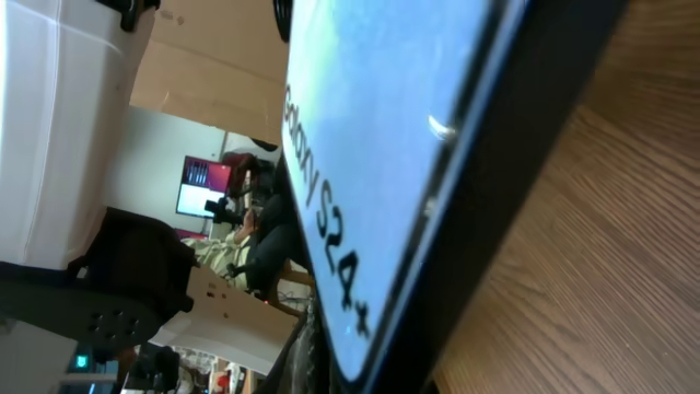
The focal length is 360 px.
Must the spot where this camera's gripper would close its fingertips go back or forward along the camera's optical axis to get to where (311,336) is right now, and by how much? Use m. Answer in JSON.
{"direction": "back", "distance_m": 0.023}

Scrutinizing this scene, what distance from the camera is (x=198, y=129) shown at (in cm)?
344.7

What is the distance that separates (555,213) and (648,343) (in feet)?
0.43

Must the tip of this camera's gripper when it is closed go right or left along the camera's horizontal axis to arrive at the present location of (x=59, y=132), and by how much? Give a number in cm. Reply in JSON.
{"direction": "left", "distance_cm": 16.1}

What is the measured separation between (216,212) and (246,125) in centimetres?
267.0

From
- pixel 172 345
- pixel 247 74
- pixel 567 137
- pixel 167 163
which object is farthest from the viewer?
pixel 167 163

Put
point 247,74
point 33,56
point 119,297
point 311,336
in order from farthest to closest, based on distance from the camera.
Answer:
point 247,74
point 119,297
point 33,56
point 311,336

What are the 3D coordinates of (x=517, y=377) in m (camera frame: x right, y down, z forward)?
(0.173, 0.184, 0.356)

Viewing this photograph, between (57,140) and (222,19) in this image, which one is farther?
(222,19)

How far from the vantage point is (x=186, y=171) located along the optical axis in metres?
3.39

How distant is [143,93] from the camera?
30.01 inches

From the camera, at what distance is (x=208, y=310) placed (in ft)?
1.05

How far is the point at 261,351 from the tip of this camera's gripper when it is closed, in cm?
30.3

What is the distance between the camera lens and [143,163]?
3411 millimetres

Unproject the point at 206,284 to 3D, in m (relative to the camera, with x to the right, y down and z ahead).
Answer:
(-0.131, 0.082, 0.329)

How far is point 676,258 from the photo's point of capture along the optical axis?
0.26m

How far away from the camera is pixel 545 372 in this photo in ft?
1.09

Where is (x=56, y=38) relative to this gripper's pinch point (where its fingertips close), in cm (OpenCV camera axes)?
(-14.1, -11.1, 7.6)

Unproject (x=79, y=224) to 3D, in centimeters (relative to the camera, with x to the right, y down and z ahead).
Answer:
(-17.9, 2.0, 23.5)

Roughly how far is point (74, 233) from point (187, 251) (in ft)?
0.35

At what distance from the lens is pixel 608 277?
298 mm

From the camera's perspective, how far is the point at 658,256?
0.27m

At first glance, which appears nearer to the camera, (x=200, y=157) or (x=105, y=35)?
(x=105, y=35)

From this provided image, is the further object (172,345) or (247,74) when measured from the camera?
(247,74)

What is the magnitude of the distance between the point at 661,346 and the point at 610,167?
0.15 m

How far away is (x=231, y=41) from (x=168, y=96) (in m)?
0.18

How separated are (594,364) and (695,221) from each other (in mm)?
136
